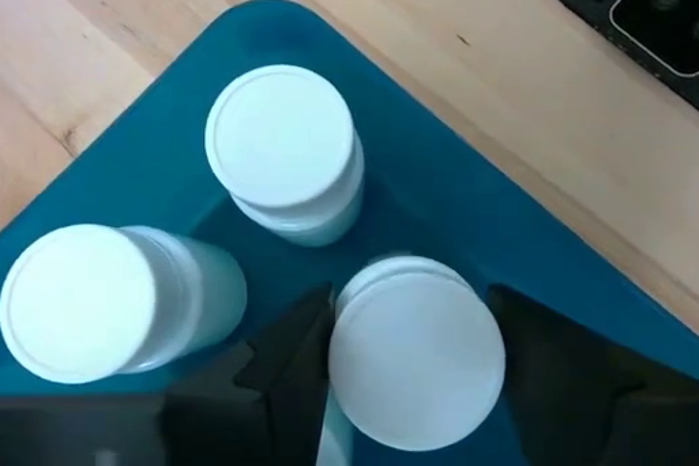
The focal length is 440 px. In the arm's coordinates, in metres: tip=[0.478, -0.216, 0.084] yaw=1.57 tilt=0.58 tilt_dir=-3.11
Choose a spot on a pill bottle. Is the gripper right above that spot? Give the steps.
Pill bottle: at (418, 353)
Spot straight below the gripper: (412, 301)
Offset right in the picture ≈ 0.000 m
Offset up in the picture ≈ -0.011 m
Picture right, in the arm's axes = (cos(yaw), sin(yaw)) = (cos(1.57), sin(1.57)) = (0.001, 1.000)
Picture up, in the arm's axes = (-sin(yaw), cos(yaw)) = (-1.000, 0.001)
Move = offset right × picture right + offset up × picture up = 0.000 × (0.001, 1.000) + (-0.011) × (-1.000, 0.001) = (0.011, 0.000) m
Goal = tip + move = (0.478, -0.216) + (0.011, 0.000) = (0.489, -0.216) m
Length of the move = √(0.011² + 0.000²) = 0.011 m
Lined up (within 0.02 m)? 0.011 < 0.02, so yes
